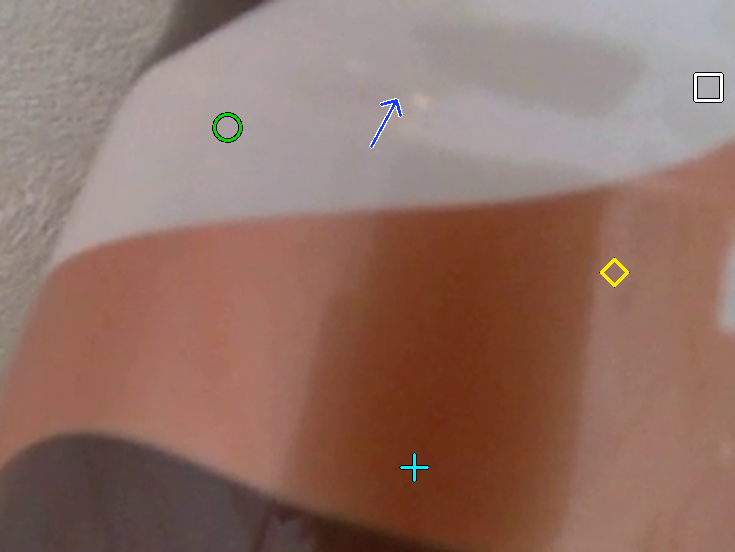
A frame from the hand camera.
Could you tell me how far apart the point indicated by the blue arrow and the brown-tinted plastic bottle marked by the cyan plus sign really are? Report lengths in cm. 2.5
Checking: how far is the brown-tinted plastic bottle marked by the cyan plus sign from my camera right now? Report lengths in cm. 5.4
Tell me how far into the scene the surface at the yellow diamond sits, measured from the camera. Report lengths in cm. 5.9
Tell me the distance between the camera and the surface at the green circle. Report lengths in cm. 6.3
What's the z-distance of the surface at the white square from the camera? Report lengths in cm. 6.6
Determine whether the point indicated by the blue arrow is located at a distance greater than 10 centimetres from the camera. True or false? false
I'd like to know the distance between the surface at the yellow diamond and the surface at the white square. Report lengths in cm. 1.7
